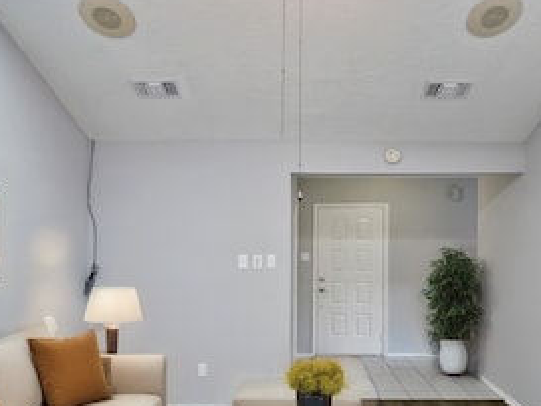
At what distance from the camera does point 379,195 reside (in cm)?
734

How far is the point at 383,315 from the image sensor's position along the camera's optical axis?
7209 mm

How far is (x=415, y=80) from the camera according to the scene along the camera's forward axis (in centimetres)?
407

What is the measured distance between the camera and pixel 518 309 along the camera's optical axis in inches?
194

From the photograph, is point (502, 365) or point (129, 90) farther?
point (502, 365)

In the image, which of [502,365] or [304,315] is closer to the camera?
[502,365]

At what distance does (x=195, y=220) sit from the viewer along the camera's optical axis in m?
4.91

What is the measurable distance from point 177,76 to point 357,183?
3.73 m

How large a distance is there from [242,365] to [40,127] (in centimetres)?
240

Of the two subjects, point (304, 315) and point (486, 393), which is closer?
point (486, 393)

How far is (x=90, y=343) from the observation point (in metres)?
3.34

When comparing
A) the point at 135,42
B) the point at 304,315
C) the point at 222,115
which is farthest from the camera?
the point at 304,315

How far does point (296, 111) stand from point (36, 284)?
223cm

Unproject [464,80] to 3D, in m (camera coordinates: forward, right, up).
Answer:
(4.06, 1.33, 0.83)

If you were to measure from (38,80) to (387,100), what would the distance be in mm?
2439

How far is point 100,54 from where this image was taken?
153 inches

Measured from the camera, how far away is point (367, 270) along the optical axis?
7.30 metres

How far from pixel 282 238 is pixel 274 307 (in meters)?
0.58

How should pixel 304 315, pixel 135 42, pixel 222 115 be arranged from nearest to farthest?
pixel 135 42, pixel 222 115, pixel 304 315

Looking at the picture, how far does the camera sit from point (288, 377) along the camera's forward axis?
2622 millimetres

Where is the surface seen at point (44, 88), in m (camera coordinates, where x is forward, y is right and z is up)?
(4.16, -1.57, 0.79)

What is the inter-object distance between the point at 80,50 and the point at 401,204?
457 cm

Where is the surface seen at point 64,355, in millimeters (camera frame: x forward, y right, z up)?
(3186, -1127, -842)
